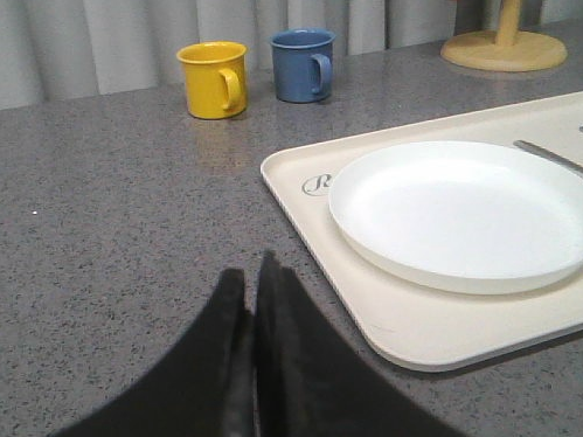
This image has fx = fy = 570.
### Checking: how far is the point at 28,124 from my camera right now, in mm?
Around 642 mm

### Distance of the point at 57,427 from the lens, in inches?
Around 11 in

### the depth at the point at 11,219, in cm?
Around 46 cm

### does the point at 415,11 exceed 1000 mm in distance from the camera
No

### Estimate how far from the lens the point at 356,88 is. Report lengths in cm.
Around 69 cm

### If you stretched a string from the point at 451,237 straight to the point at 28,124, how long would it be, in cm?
Around 49 cm

